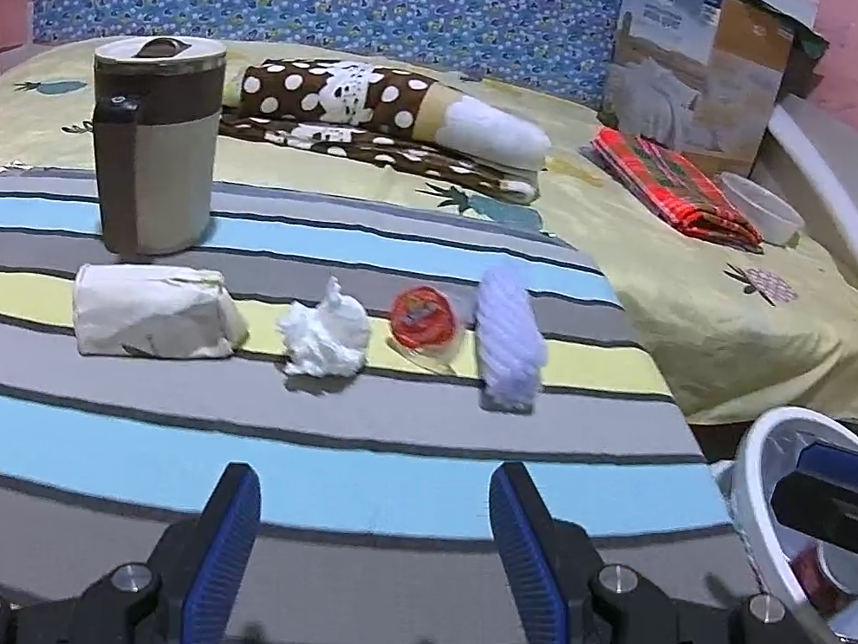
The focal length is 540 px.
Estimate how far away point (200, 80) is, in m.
0.278
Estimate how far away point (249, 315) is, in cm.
30.6
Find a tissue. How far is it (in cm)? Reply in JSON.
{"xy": [328, 336], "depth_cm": 26.5}
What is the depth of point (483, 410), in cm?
28.0
